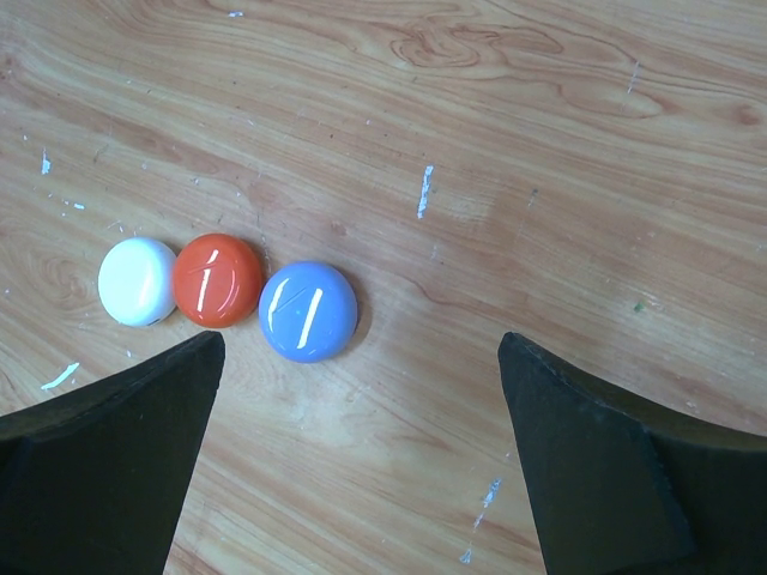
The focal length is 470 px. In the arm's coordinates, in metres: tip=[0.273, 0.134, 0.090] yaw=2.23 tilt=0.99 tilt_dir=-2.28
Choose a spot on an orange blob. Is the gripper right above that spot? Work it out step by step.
Orange blob: pixel (217, 270)
Spot straight below the gripper: (412, 340)
Error right in the picture ≈ -0.094 m
Error up in the picture ≈ 0.034 m
Picture right, in the arm's axes = (cos(yaw), sin(yaw)) = (cos(2.23), sin(2.23)) = (-0.612, 0.790)
Picture up, in the arm's axes = (-sin(yaw), cos(yaw)) = (-0.790, -0.612)
Move = error right × picture right + error up × picture up = -0.094 × (-0.612, 0.790) + 0.034 × (-0.790, -0.612) = (0.031, -0.095) m
Target = tip + move = (0.273, 0.134) + (0.031, -0.095) = (0.304, 0.039) m
Distance to move = √(0.031² + (-0.095)²) = 0.100 m
Lined up (within 0.02 m)? 0.100 ≥ 0.02, so no
